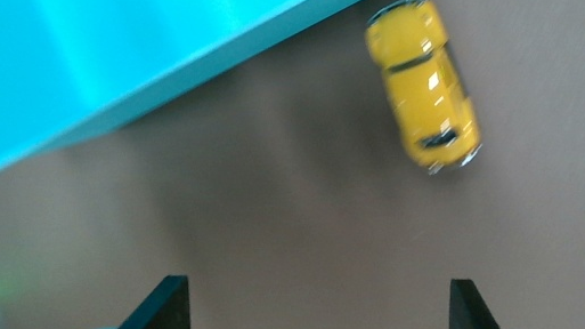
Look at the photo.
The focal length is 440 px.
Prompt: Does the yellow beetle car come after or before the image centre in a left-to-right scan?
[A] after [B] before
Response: A

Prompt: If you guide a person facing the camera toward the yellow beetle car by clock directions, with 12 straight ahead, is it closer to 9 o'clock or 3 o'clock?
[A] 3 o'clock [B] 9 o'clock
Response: B

